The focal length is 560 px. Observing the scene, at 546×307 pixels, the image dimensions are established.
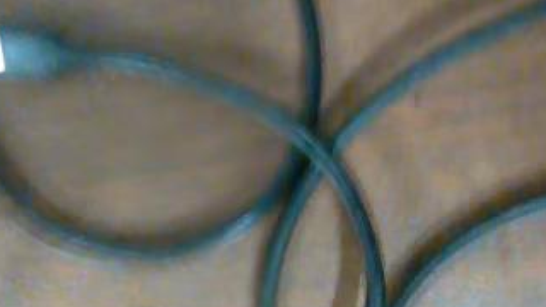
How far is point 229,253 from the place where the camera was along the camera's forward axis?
0.164m

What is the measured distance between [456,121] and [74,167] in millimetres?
115

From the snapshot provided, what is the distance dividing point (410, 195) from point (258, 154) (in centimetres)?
4.6

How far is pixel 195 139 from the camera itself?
0.549 feet

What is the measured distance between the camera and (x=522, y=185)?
6.28 inches

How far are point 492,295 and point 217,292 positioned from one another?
8.0 centimetres

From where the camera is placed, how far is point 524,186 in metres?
0.159

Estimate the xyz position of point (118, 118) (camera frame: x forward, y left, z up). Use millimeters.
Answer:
(170, 46, 11)

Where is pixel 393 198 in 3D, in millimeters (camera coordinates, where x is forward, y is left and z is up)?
(162, -36, -13)

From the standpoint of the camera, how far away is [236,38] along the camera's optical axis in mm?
169

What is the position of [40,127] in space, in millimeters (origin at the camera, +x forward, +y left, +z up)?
(171, 70, 8)

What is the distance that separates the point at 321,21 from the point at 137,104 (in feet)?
0.201

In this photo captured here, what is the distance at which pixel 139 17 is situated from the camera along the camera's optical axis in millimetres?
171

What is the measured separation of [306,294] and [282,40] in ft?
0.249

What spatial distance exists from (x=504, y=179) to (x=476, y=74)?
0.032m

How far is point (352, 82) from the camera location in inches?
6.51

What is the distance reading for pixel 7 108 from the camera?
172mm

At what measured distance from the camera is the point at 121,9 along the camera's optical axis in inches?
6.77
